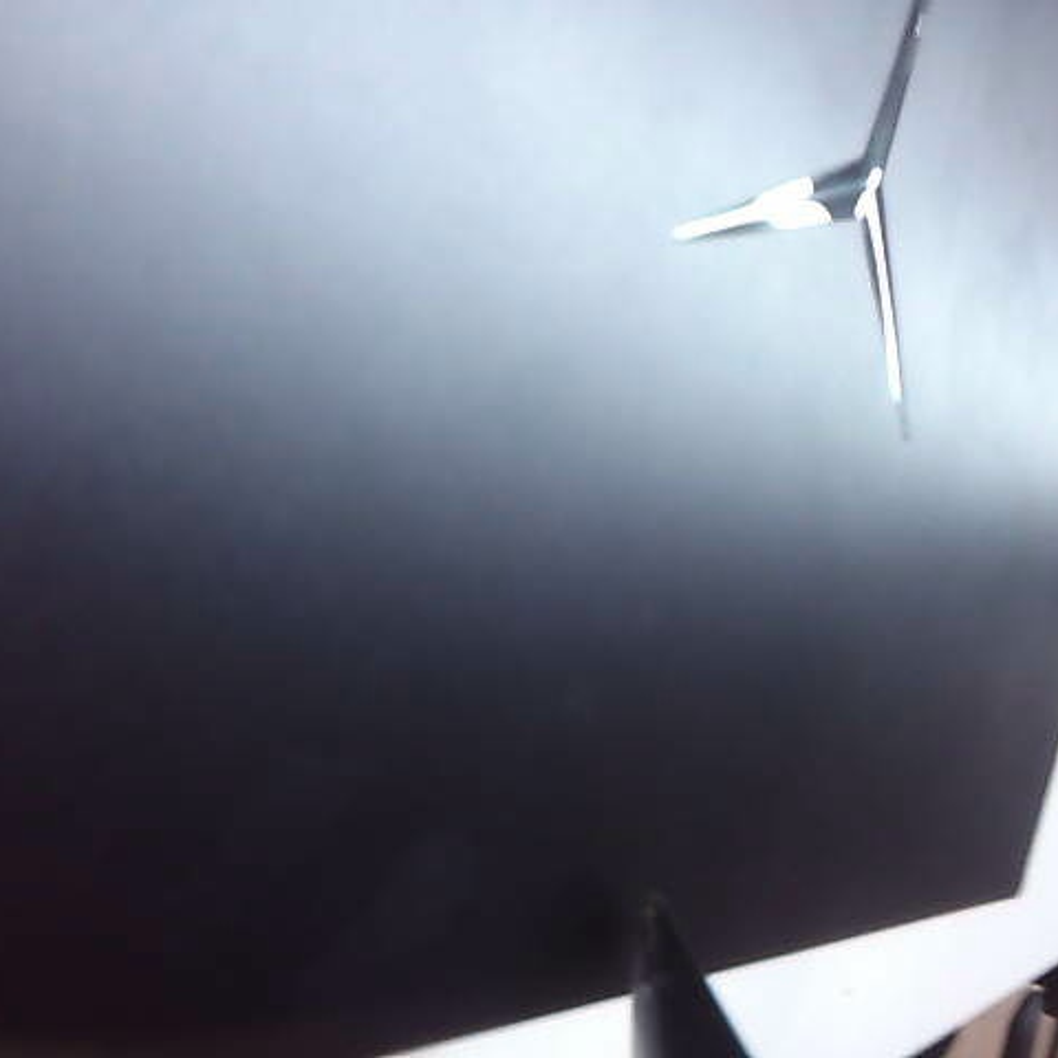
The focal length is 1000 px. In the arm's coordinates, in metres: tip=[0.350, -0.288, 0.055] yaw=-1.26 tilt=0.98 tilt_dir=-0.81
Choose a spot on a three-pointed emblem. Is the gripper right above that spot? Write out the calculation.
Three-pointed emblem: at (851, 199)
Spot straight below the gripper: (507, 932)
Offset right in the image ≈ 0.049 m
Offset up in the image ≈ 0.075 m
Image right, in the arm's axes = (cos(yaw), sin(yaw)) = (cos(-1.26), sin(-1.26)) = (0.306, -0.952)
Image up, in the arm's axes = (-sin(yaw), cos(yaw)) = (0.952, 0.306)
Move = offset right × image right + offset up × image up = 0.049 × (0.306, -0.952) + 0.075 × (0.952, 0.306) = (0.086, -0.024) m
Goal = tip + move = (0.350, -0.288) + (0.086, -0.024) = (0.436, -0.312) m
Length of the move = √(0.086² + (-0.024)²) = 0.089 m
Lined up (within 0.02 m)? 0.089 ≥ 0.02, so no
